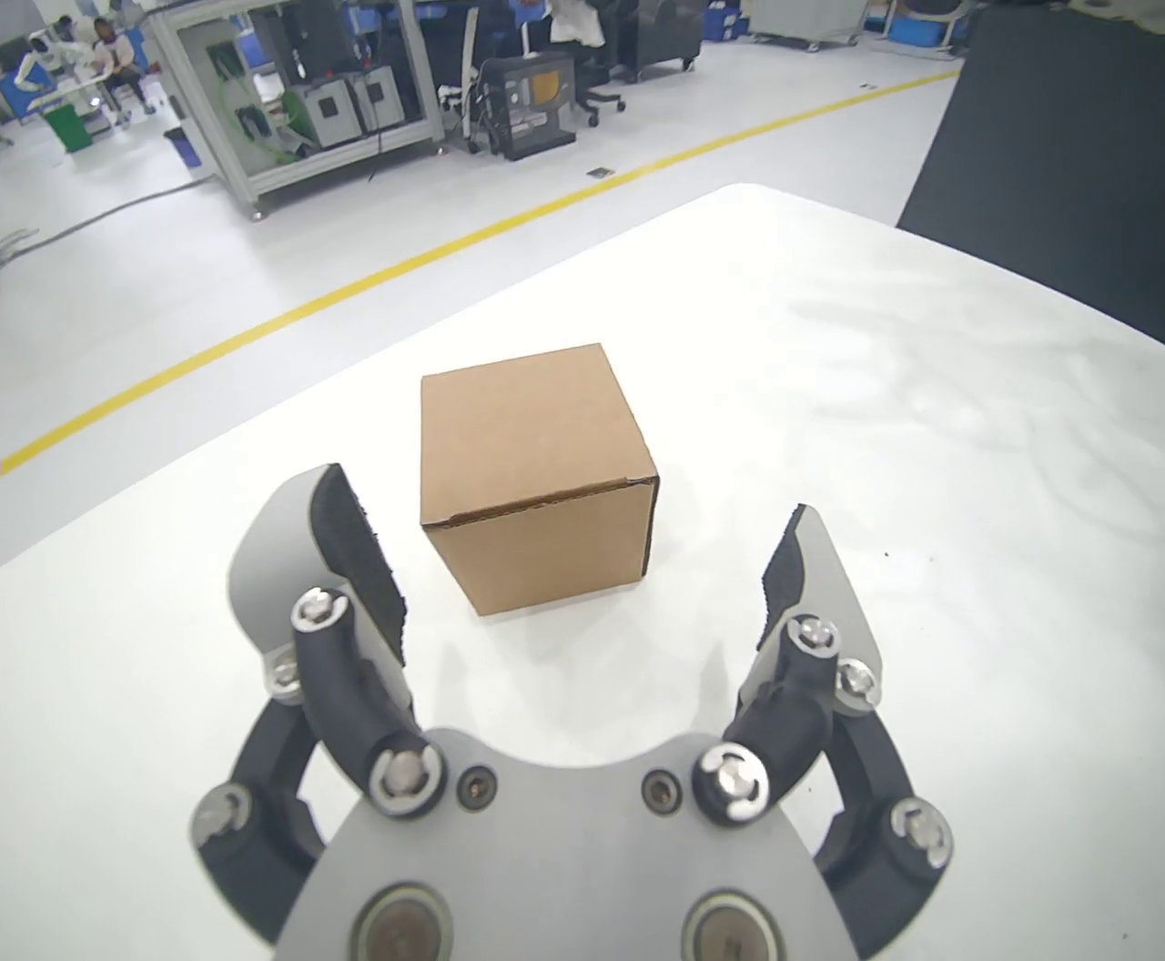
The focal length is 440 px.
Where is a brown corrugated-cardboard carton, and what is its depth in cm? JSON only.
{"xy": [540, 481], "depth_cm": 14.7}
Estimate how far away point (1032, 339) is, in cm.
29.5
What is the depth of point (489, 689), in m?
0.186
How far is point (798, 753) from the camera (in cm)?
6.6
